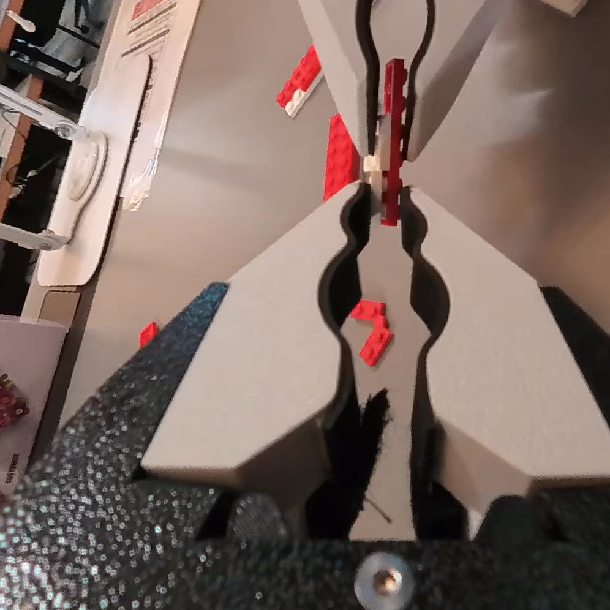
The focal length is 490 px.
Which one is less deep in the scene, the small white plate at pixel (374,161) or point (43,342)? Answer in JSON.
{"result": "small white plate at pixel (374,161)"}
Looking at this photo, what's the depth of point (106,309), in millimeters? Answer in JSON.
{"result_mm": 422}
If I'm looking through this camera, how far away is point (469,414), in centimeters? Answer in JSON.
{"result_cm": 7.1}
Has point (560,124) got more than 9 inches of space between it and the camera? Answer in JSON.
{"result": false}
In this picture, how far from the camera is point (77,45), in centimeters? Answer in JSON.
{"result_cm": 409.6}
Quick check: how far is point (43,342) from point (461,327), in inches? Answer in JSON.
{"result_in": 17.6}
